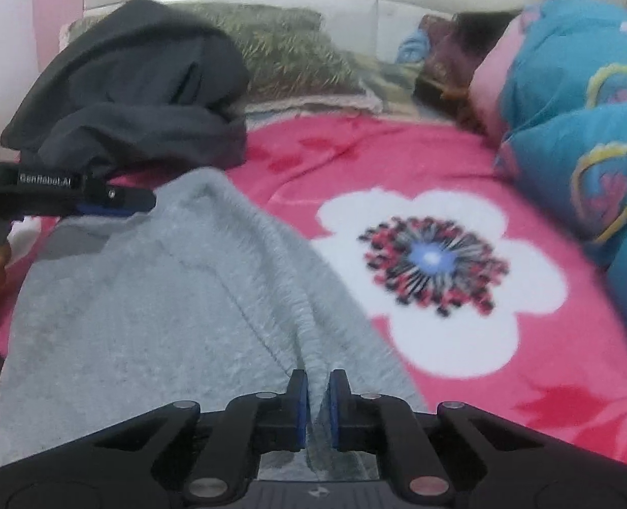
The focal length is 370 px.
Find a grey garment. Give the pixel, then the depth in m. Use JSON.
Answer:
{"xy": [160, 305], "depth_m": 0.194}

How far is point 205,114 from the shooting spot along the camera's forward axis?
39.6cm

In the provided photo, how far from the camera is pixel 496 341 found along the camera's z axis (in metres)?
0.252

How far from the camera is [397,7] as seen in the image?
788 mm

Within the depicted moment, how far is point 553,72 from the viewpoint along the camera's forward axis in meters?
0.410

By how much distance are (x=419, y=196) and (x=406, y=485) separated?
0.381 meters

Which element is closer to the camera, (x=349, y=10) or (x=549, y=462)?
(x=549, y=462)

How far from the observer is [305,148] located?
0.497m

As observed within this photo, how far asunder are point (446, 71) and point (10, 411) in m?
0.856

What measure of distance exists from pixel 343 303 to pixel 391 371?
6.6 centimetres

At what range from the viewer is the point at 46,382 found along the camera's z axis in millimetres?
145

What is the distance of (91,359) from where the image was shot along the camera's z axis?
16.2 centimetres

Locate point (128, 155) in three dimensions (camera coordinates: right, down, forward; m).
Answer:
(-0.196, -0.108, 0.363)

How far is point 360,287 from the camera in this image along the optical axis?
0.954ft

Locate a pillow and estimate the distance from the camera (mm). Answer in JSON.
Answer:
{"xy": [292, 57], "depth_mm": 533}

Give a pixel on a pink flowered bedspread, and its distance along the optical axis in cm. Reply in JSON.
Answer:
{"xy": [550, 386], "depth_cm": 21.9}

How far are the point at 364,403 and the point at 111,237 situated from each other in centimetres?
23.4

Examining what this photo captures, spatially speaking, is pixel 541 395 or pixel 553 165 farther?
pixel 553 165

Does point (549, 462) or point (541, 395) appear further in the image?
point (541, 395)

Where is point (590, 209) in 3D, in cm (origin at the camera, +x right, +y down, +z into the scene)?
(28.3, -5.3, 31.6)
